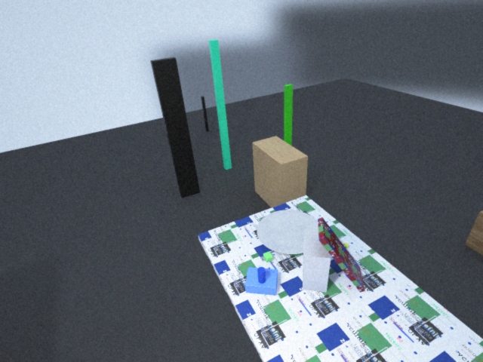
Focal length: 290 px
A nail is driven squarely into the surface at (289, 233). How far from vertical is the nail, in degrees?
0 deg

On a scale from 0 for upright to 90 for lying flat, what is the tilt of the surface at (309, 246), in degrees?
90 deg

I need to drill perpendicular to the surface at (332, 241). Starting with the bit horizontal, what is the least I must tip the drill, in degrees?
33 deg

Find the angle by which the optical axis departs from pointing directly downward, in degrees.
58 deg

